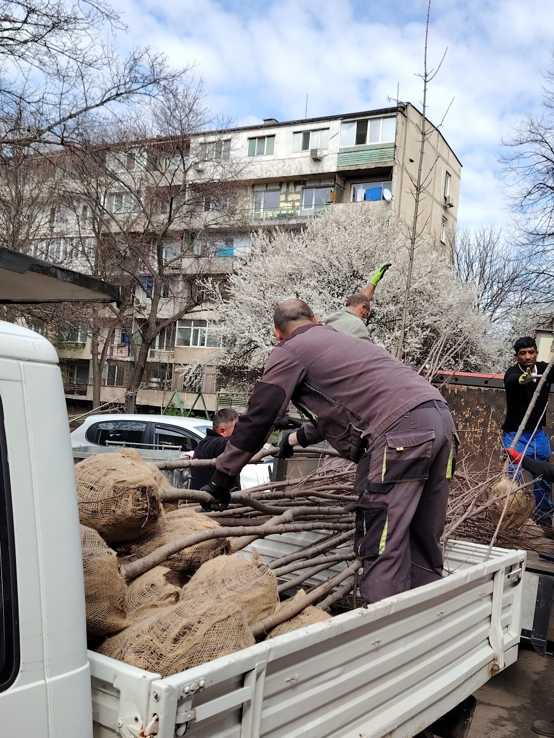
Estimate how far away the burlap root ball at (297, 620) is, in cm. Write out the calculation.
Endpoints: (265, 637), (331, 615)
Physical size ≈ 26.2 cm
Size in pixels = √((331 - 265)² + (637 - 615)²) = 70 px
Focal length ≈ 710 px
Depth = focal length × physical size / size in pixels = 710 × 26.2 / 70 = 265.7 cm
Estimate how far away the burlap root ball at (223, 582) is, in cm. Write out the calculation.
Endpoints: (181, 594), (278, 595)
Physical size ≈ 35.9 cm
Size in pixels = √((278 - 181)² + (595 - 594)²) = 97 px
Depth = focal length × physical size / size in pixels = 710 × 35.9 / 97 = 262.8 cm
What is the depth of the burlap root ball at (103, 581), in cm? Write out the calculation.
Endpoints: (94, 529), (102, 637)
Physical size ≈ 34.2 cm
Size in pixels = √((102 - 94)² + (637 - 529)²) = 108 px
Depth = focal length × physical size / size in pixels = 710 × 34.2 / 108 = 224.8 cm
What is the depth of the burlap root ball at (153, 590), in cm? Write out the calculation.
Endpoints: (125, 608), (179, 585)
Physical size ≈ 21.6 cm
Size in pixels = √((179 - 125)² + (608 - 585)²) = 59 px
Depth = focal length × physical size / size in pixels = 710 × 21.6 / 59 = 259.9 cm
